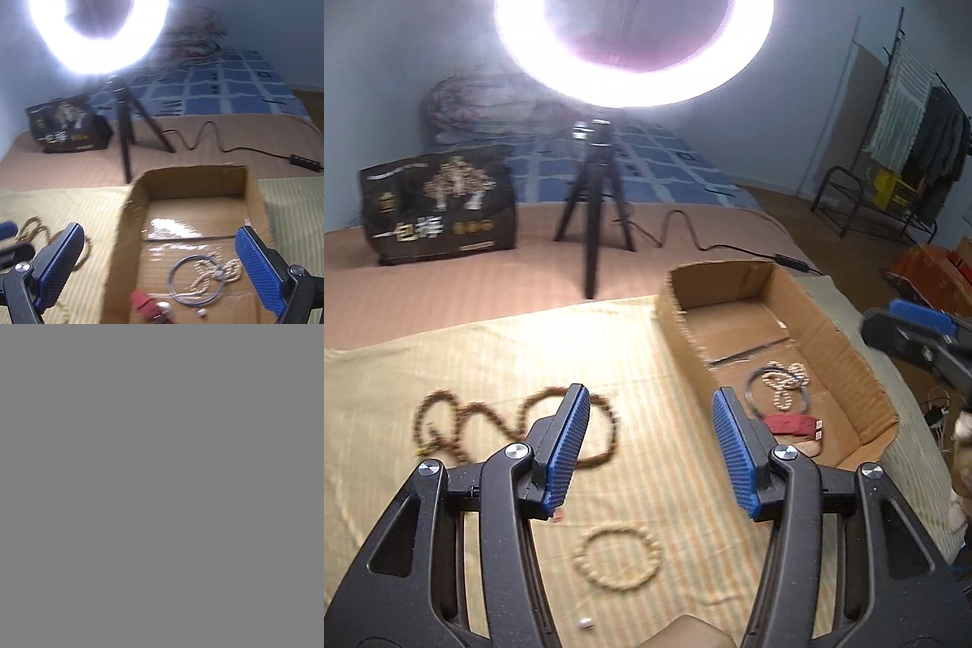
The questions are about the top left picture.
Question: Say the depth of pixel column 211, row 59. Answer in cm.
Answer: 99.9

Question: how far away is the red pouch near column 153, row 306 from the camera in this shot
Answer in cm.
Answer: 16.4

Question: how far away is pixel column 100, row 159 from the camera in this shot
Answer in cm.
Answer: 48.7

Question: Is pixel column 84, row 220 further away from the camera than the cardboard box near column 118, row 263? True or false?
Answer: true

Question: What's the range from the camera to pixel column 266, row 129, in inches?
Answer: 18.0

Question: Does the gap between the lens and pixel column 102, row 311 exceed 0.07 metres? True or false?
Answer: true

